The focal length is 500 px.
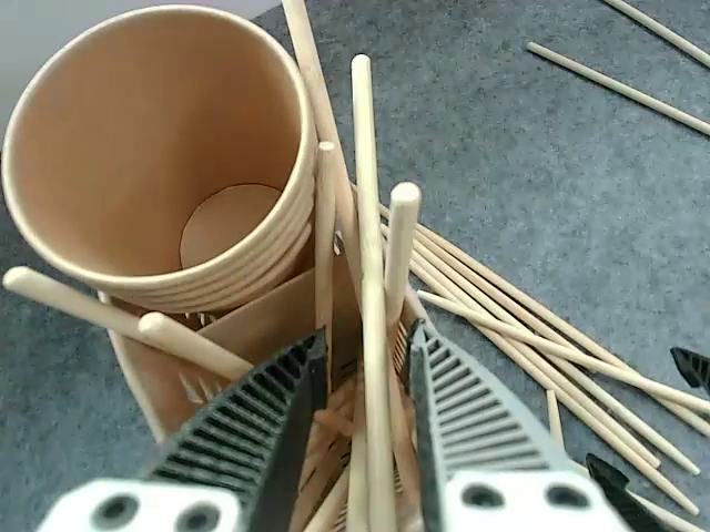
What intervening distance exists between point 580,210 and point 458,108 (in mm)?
104

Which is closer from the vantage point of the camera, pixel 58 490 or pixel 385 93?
pixel 58 490

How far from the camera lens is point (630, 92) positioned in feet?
1.069

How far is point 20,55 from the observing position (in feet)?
1.081

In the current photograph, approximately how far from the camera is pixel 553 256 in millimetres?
292

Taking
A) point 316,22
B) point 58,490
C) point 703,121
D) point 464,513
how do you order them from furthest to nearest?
point 316,22
point 703,121
point 58,490
point 464,513

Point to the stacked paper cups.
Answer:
(156, 165)

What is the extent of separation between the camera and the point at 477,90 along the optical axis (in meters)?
0.340

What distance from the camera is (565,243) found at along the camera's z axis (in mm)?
294

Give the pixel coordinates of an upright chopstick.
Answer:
[373,221]

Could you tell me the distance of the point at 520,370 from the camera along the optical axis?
10.72 inches

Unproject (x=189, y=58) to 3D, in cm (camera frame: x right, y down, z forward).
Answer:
(-4.9, -6.2, 14.9)

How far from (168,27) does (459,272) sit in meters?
0.203

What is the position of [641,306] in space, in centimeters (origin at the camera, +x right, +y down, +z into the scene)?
(15.8, 2.2, 27.7)

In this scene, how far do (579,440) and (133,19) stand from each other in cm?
26.5

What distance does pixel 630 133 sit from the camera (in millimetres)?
317

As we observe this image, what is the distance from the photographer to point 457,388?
101mm

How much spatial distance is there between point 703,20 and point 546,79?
0.123 m

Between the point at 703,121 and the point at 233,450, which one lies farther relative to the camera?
the point at 703,121
